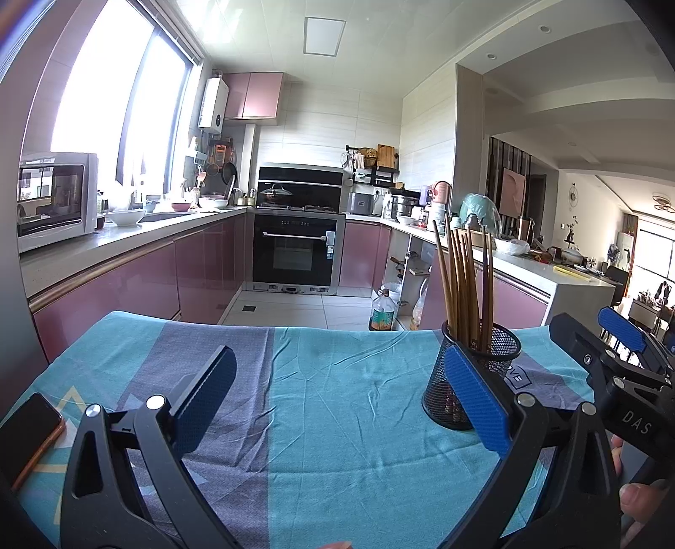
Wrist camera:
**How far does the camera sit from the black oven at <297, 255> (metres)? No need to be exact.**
2.3

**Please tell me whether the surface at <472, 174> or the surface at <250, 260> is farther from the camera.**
surface at <250, 260>

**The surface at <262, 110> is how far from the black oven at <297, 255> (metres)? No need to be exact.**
1.5

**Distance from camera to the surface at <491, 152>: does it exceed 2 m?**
yes

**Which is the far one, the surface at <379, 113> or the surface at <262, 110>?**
surface at <379, 113>

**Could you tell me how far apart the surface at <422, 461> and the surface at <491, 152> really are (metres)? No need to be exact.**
3.8

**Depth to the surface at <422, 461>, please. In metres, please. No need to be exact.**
0.2

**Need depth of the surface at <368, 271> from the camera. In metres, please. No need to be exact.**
2.5

